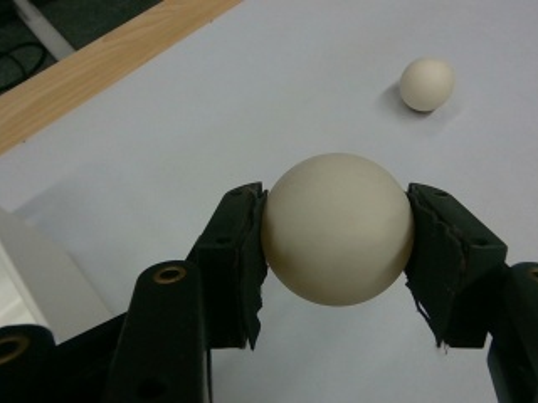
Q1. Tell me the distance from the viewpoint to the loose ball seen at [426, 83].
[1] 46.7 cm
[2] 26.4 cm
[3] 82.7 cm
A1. 2

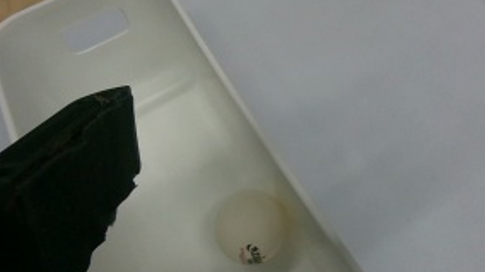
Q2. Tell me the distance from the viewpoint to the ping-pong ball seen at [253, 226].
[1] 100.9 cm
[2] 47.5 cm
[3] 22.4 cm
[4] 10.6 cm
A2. 3

